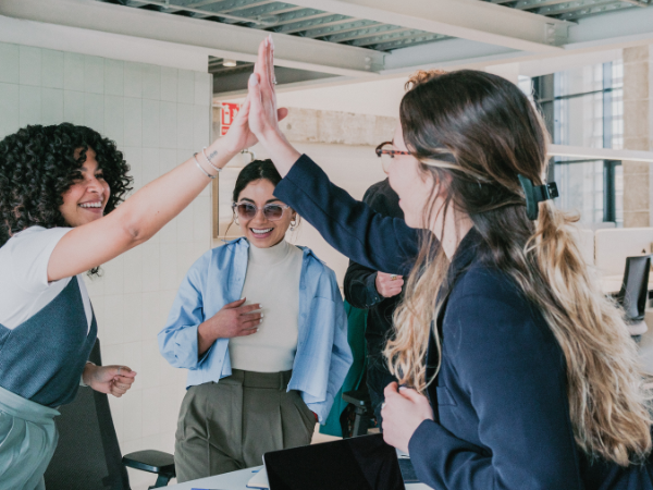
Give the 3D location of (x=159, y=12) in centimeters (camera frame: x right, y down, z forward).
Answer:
(-77, -107, 314)

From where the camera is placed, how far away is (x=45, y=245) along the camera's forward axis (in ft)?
4.76

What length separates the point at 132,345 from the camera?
3.95m

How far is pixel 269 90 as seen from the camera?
1525 millimetres

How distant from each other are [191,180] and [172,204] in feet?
0.21

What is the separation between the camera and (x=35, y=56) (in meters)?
3.49

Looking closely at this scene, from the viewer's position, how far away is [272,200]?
2.52 metres

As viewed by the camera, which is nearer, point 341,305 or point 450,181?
point 450,181

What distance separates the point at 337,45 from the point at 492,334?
9.58 ft

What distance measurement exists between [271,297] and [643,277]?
206 inches

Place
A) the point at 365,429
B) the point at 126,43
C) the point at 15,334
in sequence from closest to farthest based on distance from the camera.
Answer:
1. the point at 15,334
2. the point at 365,429
3. the point at 126,43

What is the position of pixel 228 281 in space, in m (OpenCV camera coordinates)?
(-0.36, 0.13, 2.50)

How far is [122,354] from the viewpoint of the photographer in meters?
3.92

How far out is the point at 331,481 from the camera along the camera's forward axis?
160 centimetres

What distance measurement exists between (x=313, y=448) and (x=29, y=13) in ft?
7.90

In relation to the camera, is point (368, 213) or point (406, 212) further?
point (368, 213)

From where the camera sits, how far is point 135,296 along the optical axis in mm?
3973

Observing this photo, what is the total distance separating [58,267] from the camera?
143 cm

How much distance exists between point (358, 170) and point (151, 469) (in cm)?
499

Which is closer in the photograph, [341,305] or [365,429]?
[341,305]

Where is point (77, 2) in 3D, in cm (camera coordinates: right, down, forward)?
(-108, -105, 296)

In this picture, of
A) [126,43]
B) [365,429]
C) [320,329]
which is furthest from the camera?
[126,43]

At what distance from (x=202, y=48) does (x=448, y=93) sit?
234 cm
